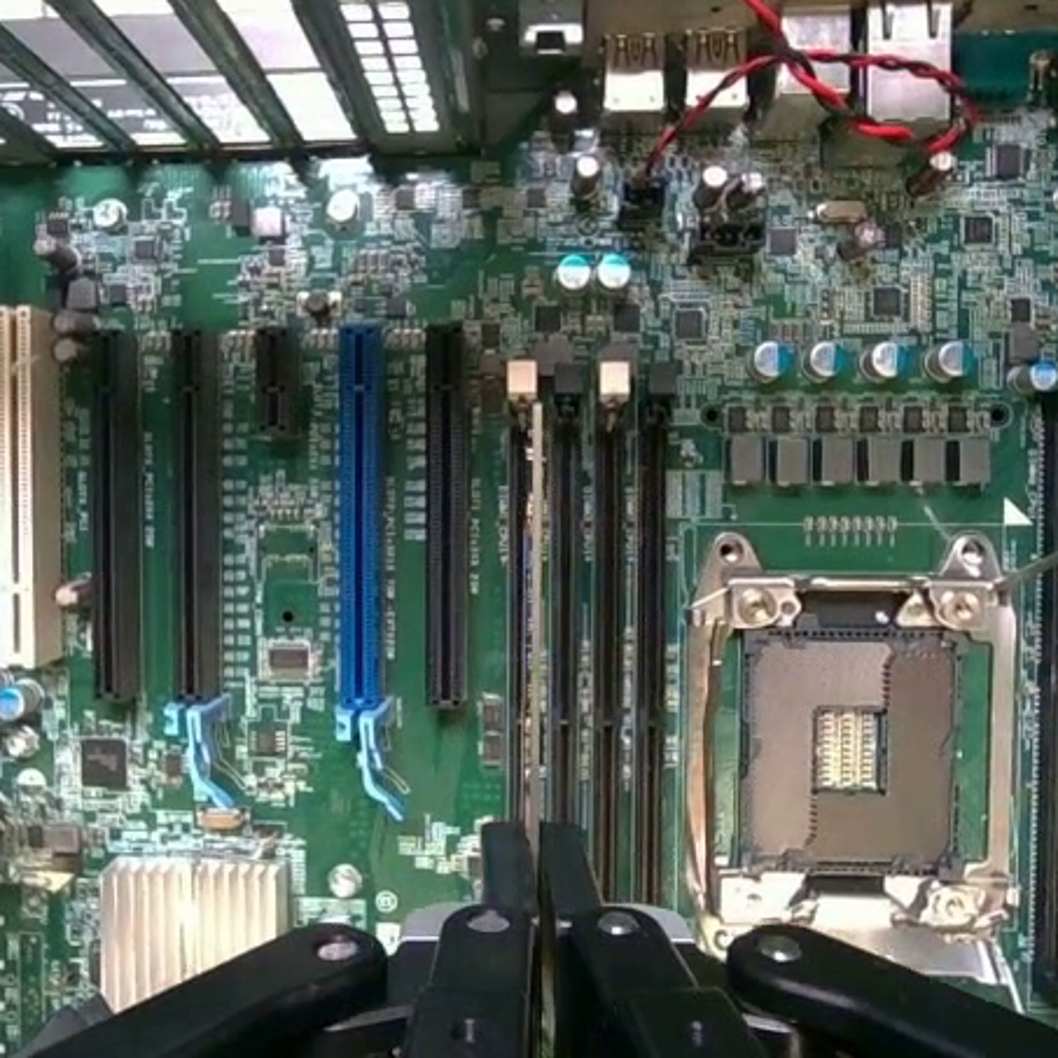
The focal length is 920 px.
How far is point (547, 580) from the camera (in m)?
0.221
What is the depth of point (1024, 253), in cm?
21.4
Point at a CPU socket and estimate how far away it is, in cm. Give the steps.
Location: (860, 743)
Edges: (683, 757), (1014, 757)
Size in the image = 1014 - 683 = 331 px
Physical size: about 7.8 cm
Depth = focal length * physical size / size in the image = 920 * 7.8 / 331 = 21.7 cm
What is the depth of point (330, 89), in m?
0.191
